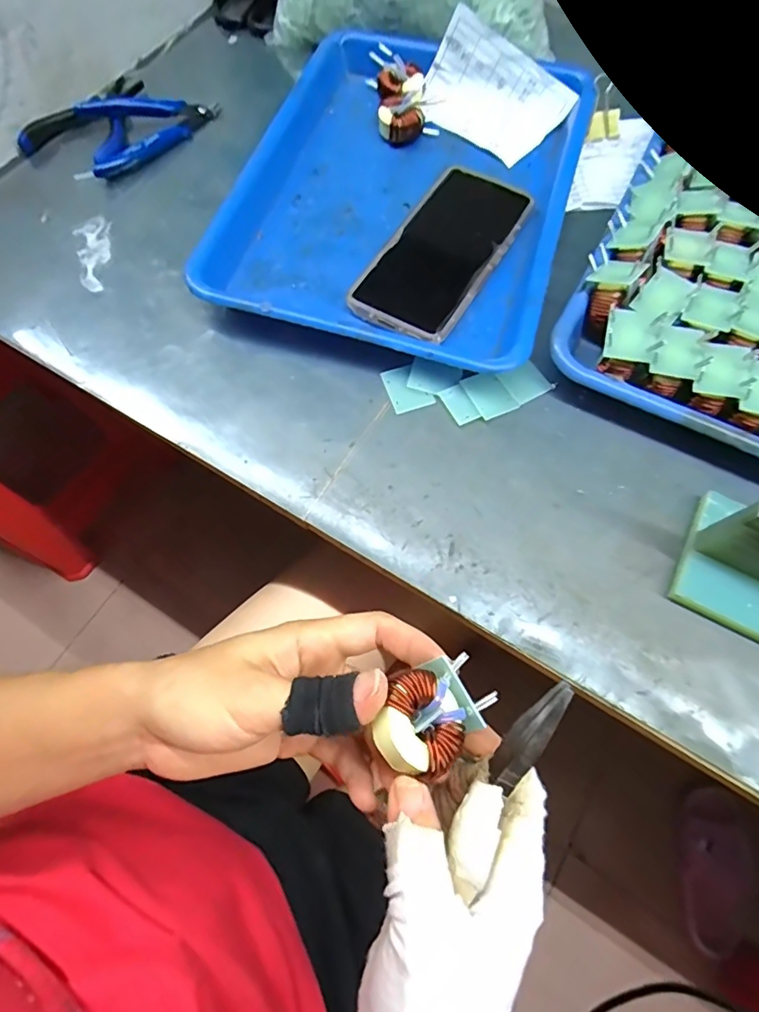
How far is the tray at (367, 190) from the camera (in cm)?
39.5
